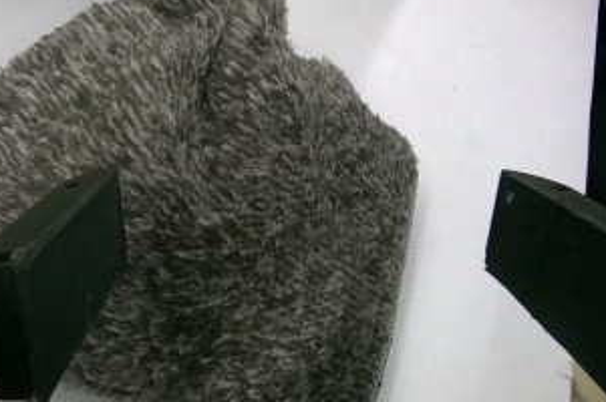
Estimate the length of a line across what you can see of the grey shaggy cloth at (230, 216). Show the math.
True size ~ 14.1 cm
Edge pixels: (7, 66), (394, 327)
Apparent size = sqrt((394 - 7)**2 + (327 - 66)**2) = 467 px
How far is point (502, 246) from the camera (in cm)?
9.1
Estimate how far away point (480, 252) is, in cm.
17.3
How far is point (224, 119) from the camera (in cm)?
11.3
